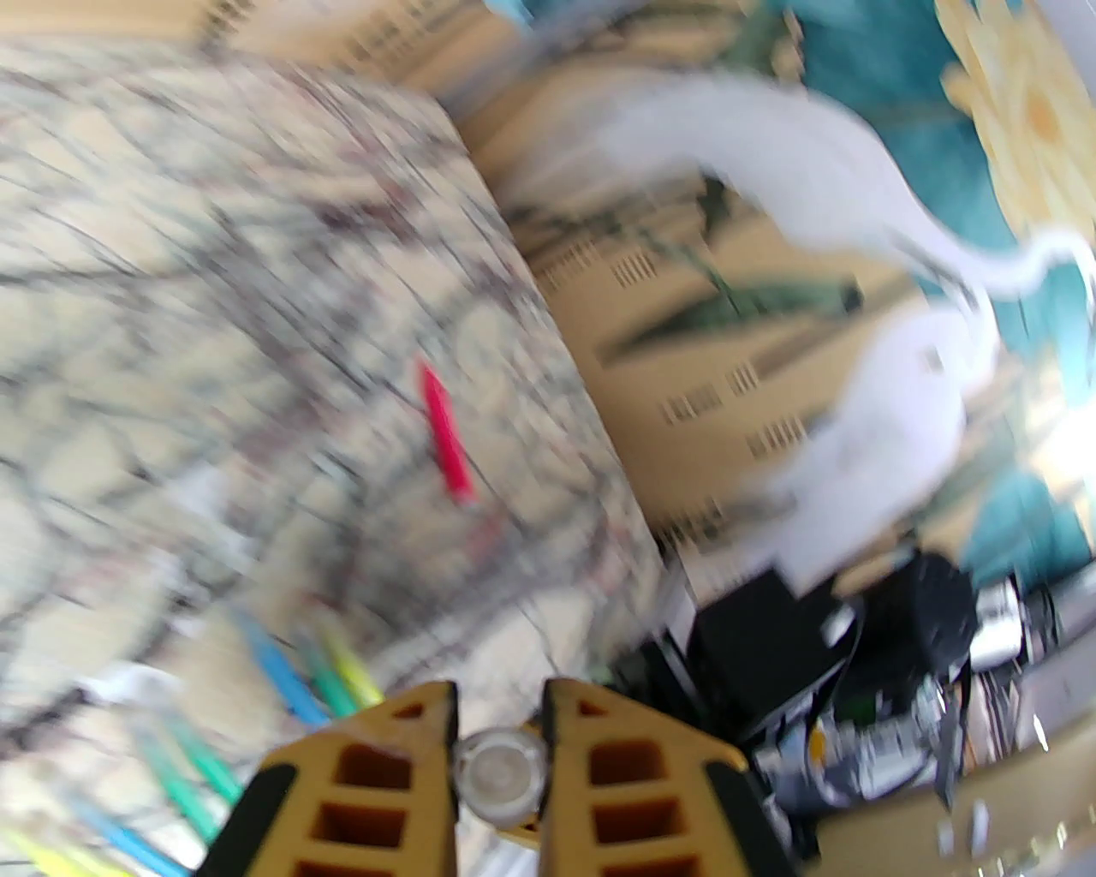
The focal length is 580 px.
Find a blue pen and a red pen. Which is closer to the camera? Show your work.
Blue pen: at (268, 656), depth ~ 26.4 cm
Red pen: at (439, 409), depth ~ 45.2 cm
Compare the depths: 26.4 < 45.2
Closer: blue pen
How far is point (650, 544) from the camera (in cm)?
70.5
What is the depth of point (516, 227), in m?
0.756
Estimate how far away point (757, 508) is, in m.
0.707
